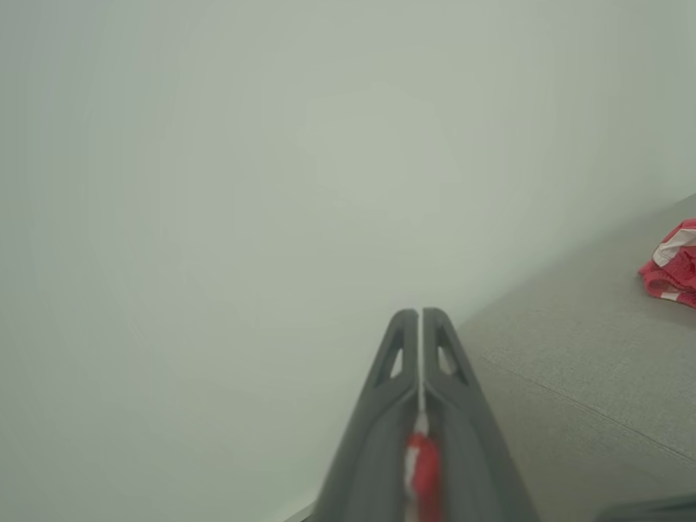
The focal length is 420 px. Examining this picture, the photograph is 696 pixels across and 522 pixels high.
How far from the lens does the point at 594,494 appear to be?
0.375 metres

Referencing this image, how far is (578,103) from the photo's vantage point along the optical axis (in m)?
0.738

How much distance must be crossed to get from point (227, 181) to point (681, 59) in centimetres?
106.9

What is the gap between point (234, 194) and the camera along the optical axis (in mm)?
515

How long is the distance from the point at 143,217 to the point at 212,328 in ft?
0.501

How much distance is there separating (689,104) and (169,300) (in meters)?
1.243

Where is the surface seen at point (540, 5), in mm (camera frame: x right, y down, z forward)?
(305, -413, 628)

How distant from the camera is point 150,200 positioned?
478mm

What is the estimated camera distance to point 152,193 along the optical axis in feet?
1.564

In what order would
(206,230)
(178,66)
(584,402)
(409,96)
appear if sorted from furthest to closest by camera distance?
(409,96)
(206,230)
(178,66)
(584,402)

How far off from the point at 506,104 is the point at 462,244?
24.4 centimetres

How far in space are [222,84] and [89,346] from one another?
30.9 centimetres

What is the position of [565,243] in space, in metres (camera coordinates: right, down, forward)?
(0.473, -0.038, 0.860)

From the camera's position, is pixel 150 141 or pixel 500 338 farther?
pixel 500 338

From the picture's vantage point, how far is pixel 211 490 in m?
0.615

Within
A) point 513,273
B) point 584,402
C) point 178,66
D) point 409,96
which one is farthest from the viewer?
point 513,273

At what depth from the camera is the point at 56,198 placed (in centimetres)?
44.0

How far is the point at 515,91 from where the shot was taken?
0.660 meters

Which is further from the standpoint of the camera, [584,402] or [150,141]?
[150,141]

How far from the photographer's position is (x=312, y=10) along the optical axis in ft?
1.611

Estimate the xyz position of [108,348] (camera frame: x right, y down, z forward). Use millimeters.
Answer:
(-254, 95, 501)

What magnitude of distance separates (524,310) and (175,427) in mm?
472

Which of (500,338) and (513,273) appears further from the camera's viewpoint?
(513,273)
